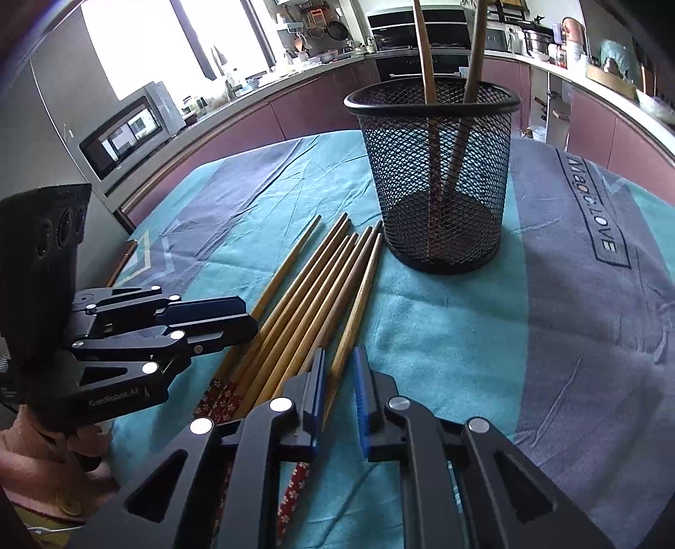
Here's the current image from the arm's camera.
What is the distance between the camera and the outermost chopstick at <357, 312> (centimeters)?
About 14.1 centimeters.
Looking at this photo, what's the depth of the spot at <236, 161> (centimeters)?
About 36.3 centimeters.
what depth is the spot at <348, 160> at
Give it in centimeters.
About 25.8 centimeters.
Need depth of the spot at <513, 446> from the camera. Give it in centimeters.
About 5.3 centimeters.
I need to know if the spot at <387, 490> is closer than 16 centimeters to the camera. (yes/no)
Yes.
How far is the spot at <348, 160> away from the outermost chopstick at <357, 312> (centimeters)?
About 19.4 centimeters.
